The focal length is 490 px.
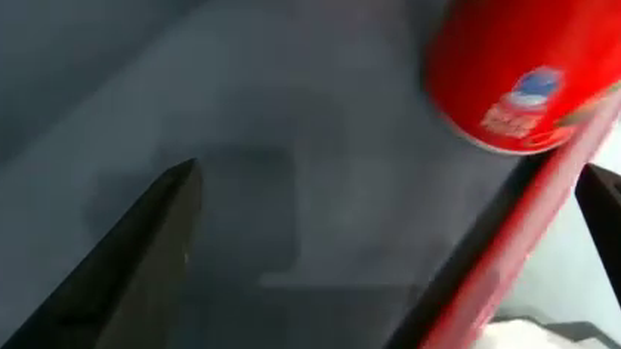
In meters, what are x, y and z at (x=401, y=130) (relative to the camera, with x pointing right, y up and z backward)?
(0.034, 0.016, -0.177)

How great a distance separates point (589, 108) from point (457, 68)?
0.145 feet

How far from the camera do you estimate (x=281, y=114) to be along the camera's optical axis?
0.591 feet

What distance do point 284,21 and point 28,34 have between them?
0.094m

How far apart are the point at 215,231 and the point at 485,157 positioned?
99 mm

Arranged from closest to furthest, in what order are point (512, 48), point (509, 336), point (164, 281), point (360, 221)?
point (164, 281)
point (512, 48)
point (360, 221)
point (509, 336)

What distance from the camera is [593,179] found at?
0.115 m

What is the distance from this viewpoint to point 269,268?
15.8 centimetres

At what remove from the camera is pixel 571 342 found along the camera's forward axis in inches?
33.09

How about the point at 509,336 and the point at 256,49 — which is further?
the point at 509,336

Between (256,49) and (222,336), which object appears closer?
(222,336)

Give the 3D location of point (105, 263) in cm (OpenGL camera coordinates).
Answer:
(-3.7, -1.6, -9.0)

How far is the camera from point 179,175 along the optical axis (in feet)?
0.384

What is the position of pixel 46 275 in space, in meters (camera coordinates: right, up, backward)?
(-0.082, -0.032, -0.157)

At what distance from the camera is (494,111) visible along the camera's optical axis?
0.159 m

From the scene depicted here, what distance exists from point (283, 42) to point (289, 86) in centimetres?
2.0

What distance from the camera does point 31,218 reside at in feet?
0.540

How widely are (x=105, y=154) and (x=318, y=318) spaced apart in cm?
9.2

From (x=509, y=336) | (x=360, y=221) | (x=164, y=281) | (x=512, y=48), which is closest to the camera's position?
(x=164, y=281)

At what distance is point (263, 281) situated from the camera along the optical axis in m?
0.156

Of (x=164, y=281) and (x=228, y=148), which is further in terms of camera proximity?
(x=228, y=148)

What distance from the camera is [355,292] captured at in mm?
155

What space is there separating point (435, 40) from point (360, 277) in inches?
3.58
